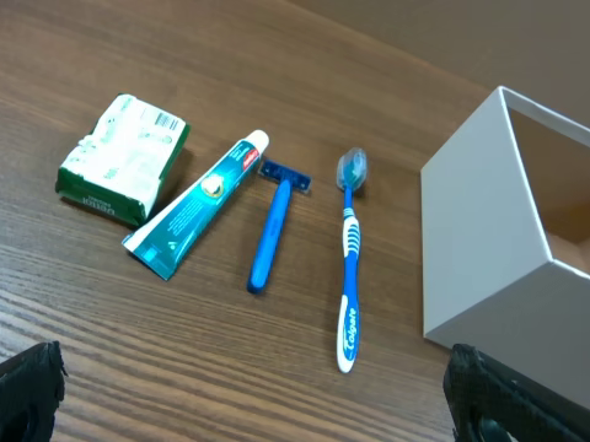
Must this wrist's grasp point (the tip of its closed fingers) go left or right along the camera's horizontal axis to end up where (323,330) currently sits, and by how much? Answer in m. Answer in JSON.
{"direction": "right", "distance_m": 0.028}

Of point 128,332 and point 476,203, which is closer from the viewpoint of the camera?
point 128,332

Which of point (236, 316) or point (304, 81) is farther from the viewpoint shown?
point (304, 81)

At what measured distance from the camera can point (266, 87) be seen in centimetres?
39.5

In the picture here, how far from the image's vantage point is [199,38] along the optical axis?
0.404 metres

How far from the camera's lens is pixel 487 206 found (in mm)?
269

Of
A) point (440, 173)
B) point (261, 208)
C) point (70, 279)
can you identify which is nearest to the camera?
point (70, 279)

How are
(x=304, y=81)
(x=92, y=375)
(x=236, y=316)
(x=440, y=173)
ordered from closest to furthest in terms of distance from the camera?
(x=92, y=375) → (x=236, y=316) → (x=440, y=173) → (x=304, y=81)

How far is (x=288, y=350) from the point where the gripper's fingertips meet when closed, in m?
0.147

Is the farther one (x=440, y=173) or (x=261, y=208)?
(x=440, y=173)

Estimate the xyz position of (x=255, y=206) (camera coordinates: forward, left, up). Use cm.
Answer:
(29.3, 3.0, 1.0)

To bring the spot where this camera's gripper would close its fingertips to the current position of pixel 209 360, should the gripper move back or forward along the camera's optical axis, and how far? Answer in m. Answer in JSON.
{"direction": "forward", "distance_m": 0.119}

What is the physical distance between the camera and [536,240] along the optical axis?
0.713 feet

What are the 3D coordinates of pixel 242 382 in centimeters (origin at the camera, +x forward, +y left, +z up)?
(21.4, 2.8, -8.8)

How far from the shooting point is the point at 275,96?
1.286 ft

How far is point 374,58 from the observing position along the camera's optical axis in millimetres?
531

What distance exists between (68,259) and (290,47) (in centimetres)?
35.9

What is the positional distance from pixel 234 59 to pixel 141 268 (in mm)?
262

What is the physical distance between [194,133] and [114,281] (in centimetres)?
14.6

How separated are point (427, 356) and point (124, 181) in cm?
22.5

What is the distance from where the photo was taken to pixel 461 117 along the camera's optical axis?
0.521 metres

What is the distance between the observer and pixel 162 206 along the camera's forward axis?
261mm

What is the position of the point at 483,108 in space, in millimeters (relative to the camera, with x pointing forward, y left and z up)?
(329, -148, 89)

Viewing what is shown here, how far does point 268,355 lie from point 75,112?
0.727ft

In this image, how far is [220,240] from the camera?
263 mm

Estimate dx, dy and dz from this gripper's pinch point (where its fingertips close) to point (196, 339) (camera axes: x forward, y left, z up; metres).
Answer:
(0.122, 0.045, -0.032)
